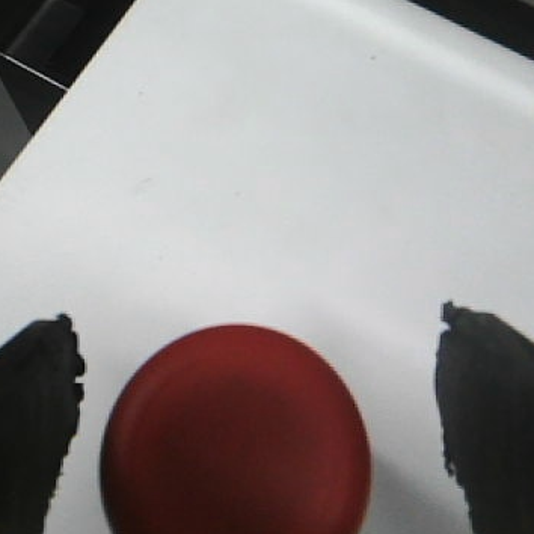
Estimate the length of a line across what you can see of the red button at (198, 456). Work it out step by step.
Real span ~ 3.8 cm
Endpoints: (101, 456), (368, 456)
Span in pixels = 368 - 101 = 267 px
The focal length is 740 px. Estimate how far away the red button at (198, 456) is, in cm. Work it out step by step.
Depth = focal length * real span / span in pixels = 740 * 3.8 / 267 = 10.5 cm
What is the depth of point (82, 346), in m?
0.182
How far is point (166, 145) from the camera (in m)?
0.202
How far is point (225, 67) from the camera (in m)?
0.212
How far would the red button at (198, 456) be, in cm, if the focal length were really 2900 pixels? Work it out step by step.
Depth = focal length * real span / span in pixels = 2900 * 3.8 / 267 = 41.3 cm
